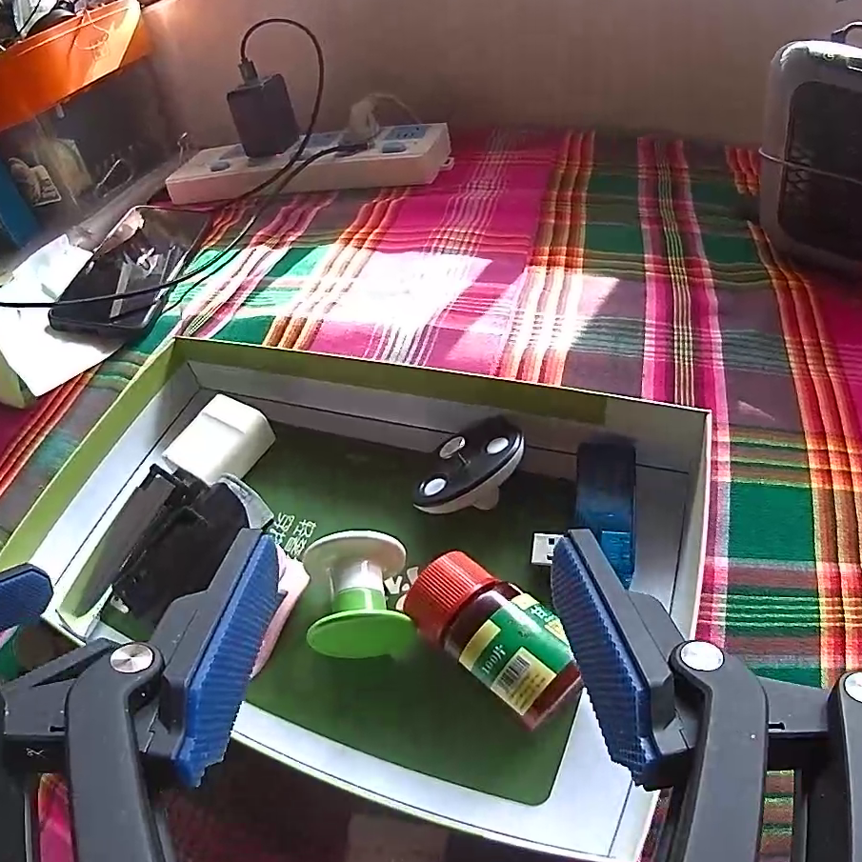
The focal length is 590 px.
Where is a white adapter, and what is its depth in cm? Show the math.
Pixel: (221, 443)
Endpoints: (190, 474), (256, 408)
Size in pixels = √((256 - 190)² + (474 - 408)²) = 93 px
Real size ≈ 3.9 cm
Distance from the camera = focal length · real size / size in pixels = 590 · 3.9 / 93 = 24.7 cm
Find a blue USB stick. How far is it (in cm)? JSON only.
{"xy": [608, 493], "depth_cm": 18.9}
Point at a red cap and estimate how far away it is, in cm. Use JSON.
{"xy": [449, 593], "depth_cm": 16.2}
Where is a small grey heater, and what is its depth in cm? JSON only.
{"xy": [855, 150], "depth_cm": 22.7}
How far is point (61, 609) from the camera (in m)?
0.202
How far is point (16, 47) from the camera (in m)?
0.390
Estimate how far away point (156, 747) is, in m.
0.062
